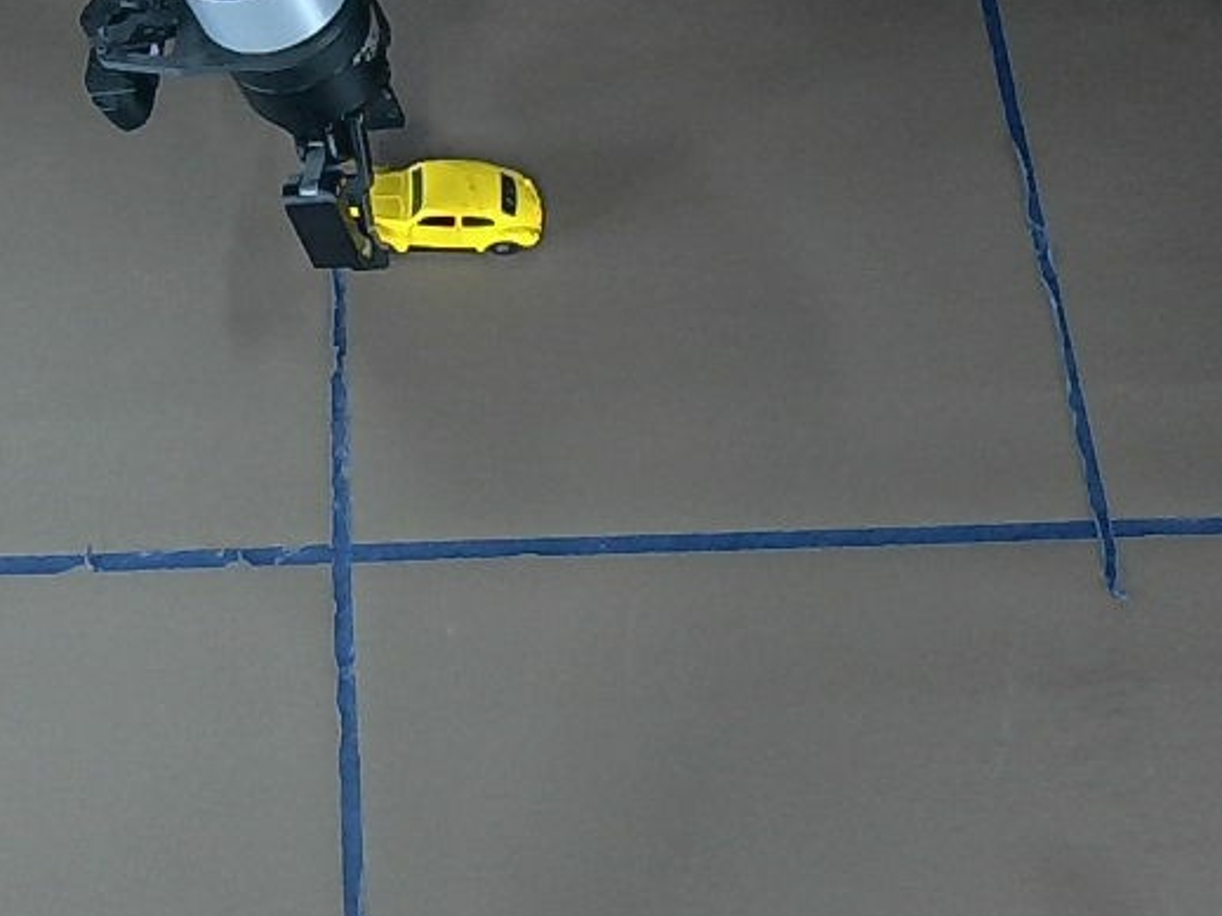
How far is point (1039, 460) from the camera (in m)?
0.88
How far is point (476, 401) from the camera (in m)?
0.87
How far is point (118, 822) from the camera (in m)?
0.78
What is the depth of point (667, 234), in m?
0.92
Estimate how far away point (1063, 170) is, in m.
0.95
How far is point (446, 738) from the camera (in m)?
0.80
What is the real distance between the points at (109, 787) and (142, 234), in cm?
30.2
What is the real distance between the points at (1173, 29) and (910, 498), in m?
0.37
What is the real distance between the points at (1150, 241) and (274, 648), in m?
0.55
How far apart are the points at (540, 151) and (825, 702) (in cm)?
34.2
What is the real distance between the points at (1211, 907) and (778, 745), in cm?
21.7
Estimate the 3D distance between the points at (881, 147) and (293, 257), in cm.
35.1
